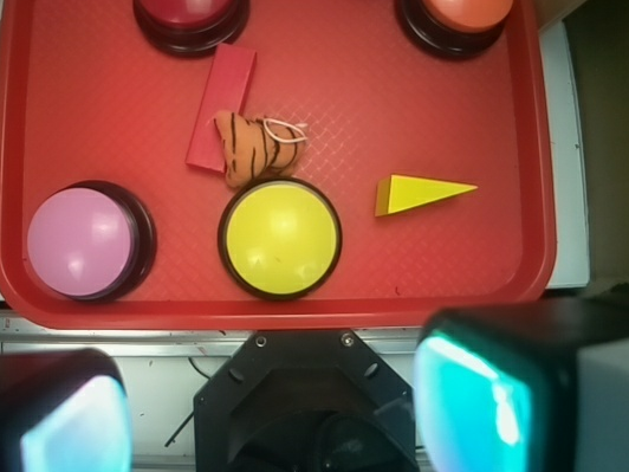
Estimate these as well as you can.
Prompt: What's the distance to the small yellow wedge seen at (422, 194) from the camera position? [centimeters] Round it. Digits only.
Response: 27

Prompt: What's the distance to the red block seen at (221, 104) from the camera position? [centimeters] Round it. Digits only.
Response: 27

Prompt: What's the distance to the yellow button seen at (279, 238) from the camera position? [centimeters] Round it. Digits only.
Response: 25

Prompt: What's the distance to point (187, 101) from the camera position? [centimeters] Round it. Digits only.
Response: 28

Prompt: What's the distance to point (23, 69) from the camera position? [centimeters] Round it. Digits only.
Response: 26

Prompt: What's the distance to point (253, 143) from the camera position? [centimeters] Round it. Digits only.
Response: 25

